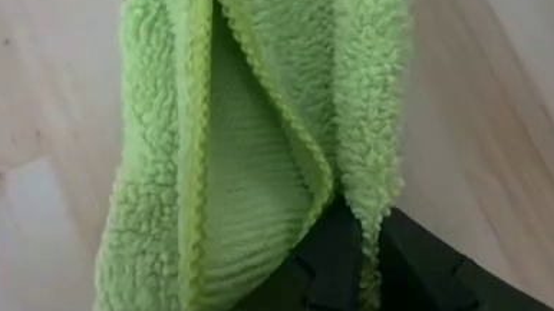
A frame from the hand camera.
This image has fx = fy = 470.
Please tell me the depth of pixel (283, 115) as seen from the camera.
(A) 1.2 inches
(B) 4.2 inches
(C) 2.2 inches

B

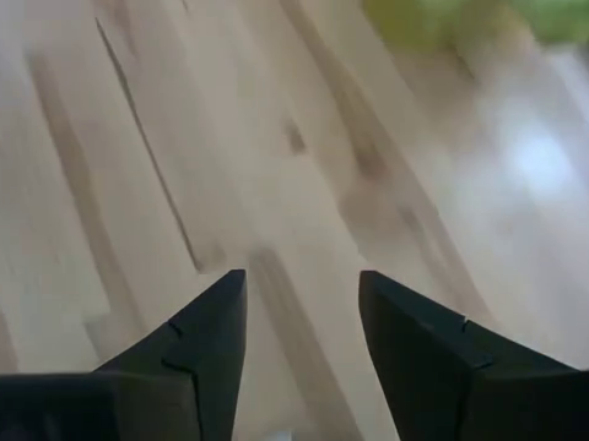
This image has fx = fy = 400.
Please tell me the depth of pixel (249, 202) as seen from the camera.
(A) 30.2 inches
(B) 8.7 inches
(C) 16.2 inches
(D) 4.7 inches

B

